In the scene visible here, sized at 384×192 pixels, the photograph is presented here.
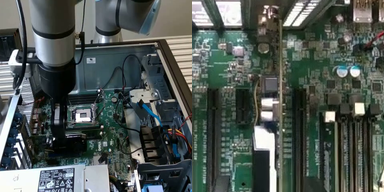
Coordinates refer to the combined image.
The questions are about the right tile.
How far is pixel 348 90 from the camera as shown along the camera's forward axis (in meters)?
0.247

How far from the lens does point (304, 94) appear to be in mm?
234

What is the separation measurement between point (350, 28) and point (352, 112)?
0.062 m

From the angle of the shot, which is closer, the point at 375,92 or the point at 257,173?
the point at 257,173

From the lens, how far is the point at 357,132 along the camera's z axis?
0.245 m

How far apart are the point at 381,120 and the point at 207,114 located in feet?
0.413

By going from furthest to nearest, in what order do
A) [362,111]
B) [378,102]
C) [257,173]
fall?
1. [378,102]
2. [362,111]
3. [257,173]

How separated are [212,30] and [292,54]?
0.203ft

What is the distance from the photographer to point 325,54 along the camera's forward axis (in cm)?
24.4

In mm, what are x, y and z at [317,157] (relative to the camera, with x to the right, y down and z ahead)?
(20, 44, 245)

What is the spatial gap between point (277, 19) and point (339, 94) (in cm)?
9.0

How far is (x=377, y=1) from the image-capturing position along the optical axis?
0.760 feet

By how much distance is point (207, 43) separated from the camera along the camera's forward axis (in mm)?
233

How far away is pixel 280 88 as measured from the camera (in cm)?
17.0

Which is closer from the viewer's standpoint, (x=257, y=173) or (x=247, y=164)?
(x=257, y=173)

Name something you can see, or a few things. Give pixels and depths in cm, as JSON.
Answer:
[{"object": "gpu", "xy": [263, 184], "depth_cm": 16.6}]

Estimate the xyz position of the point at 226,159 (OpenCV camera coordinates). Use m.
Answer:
(-0.045, 0.045, 0.236)

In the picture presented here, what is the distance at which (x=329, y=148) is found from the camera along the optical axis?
245mm
